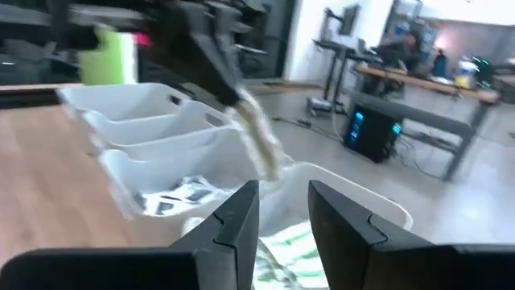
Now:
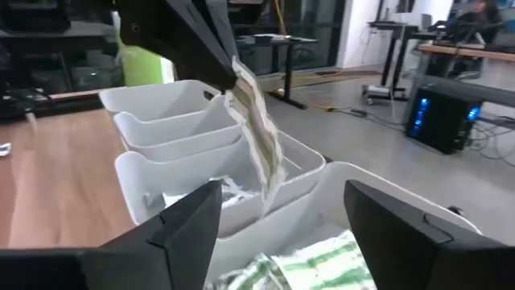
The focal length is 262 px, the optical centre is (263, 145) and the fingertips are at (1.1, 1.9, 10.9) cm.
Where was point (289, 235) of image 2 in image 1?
[266, 222]
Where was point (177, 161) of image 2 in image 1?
[155, 160]
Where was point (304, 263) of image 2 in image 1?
[283, 242]
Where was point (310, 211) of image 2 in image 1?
[281, 205]
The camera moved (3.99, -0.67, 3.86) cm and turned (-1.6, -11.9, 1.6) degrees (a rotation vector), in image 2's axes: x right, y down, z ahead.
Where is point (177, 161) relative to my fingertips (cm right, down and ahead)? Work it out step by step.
In image 1: (155, 160)
Lens distortion: small
Corrected for the turn = (155, 160) rotated by (1.6, 11.9, -1.6) degrees = (215, 154)
Disparity in x = 215 - 177 = 38 px
Pixels from centre = 215 - 263 = -48 px
Depth = (focal length * move right - pixels from centre * move ahead) / disparity = (262 * 3.99 - (-48) * 3.86) / 38 = (1045.38 - (-185.28)) / 38 = 1230.66 / 38 = 32.4 cm
Right of the camera = (x - centre x) * depth / focal length = (177 - 263) * 32.4 / 262 = -10.6 cm
Down from the camera = (y - centre y) * depth / focal length = (161 - 145) * 32.4 / 262 = 2.0 cm
From the fingertips = (right, down, depth) - fingertips = (-10.6, 2.0, 32.4) - (1.1, 1.9, 10.9) = (-11.7, 0.1, 21.5) cm
Between the fingers? no
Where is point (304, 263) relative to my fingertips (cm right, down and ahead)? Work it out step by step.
In image 1: (283, 242)
Lens distortion: small
Corrected for the turn = (283, 242) rotated by (1.6, 11.9, -1.6) degrees = (342, 236)
Disparity in x = 342 - 304 = 38 px
Pixels from centre = 342 - 263 = 79 px
Depth = (focal length * move right - pixels from centre * move ahead) / disparity = (262 * 3.99 - 79 * 3.86) / 38 = (1045.38 - 304.94) / 38 = 740.44 / 38 = 19.5 cm
Right of the camera = (x - centre x) * depth / focal length = (304 - 263) * 19.5 / 262 = 3.1 cm
Down from the camera = (y - centre y) * depth / focal length = (263 - 145) * 19.5 / 262 = 8.8 cm
From the fingertips = (right, down, depth) - fingertips = (3.1, 8.8, 19.5) - (1.1, 1.9, 10.9) = (2.0, 6.9, 8.6) cm
Between the fingers? no
